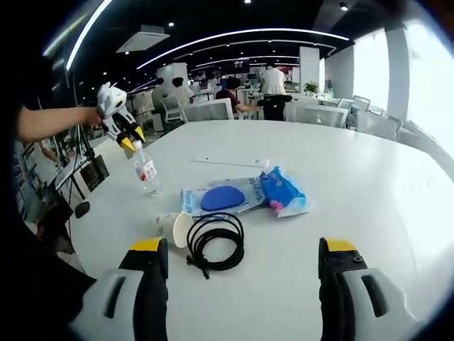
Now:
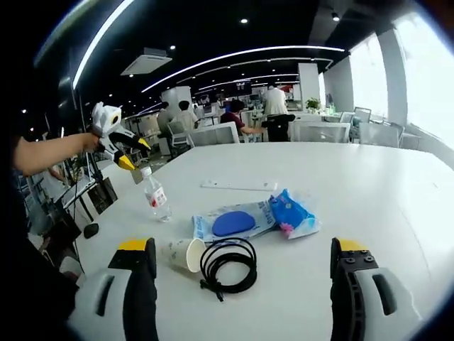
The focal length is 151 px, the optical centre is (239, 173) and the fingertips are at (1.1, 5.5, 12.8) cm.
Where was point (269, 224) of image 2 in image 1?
[259, 200]
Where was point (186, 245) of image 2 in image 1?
[173, 220]
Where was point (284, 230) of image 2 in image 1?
[273, 208]
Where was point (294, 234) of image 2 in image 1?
[283, 212]
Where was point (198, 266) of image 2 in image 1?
[185, 242]
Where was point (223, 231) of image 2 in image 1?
[211, 206]
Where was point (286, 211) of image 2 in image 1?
[276, 188]
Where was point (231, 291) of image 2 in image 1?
[217, 268]
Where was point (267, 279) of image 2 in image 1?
[255, 256]
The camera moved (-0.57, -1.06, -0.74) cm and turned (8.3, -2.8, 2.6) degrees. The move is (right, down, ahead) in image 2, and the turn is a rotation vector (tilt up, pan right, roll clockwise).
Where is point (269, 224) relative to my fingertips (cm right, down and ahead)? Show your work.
In image 1: (259, 200)
Lens distortion: small
With the camera's turn undone = (259, 200) rotated by (-8.3, 2.8, -2.6) degrees = (269, 222)
Shift in y = 222 - 224 = -2 px, too small to triangulate
Depth ≈ 36.4 cm
Right of the camera ≈ 7.8 cm
Down from the camera ≈ 12.8 cm
Offset = (right, down, depth) - fingertips = (7.8, 12.8, 36.4) - (1.1, 5.5, 12.8) = (6.7, 7.3, 23.6) cm
Would the fingertips close on that exact spot? no
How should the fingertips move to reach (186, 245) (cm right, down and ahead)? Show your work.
In image 1: (173, 220)
Lens distortion: too large to triangulate
Depth ≈ 27.2 cm
Right of the camera ≈ -10.9 cm
Down from the camera ≈ 14.9 cm
Offset = (right, down, depth) - fingertips = (-10.9, 14.9, 27.2) - (1.1, 5.5, 12.8) = (-12.0, 9.4, 14.4) cm
Would the fingertips close on that exact spot? no
